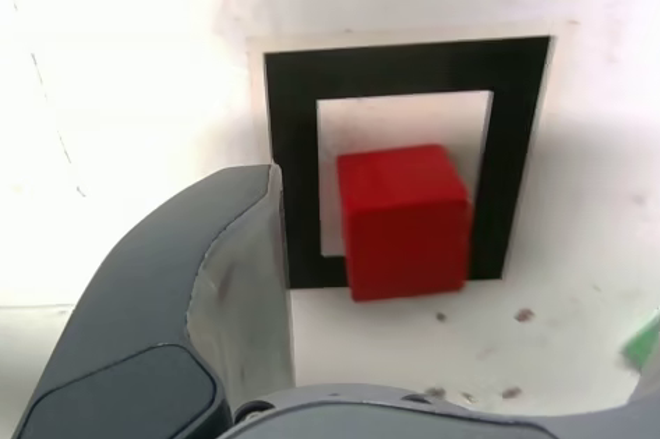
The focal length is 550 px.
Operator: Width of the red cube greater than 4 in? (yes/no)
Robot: No
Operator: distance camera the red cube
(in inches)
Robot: About 7.0 in
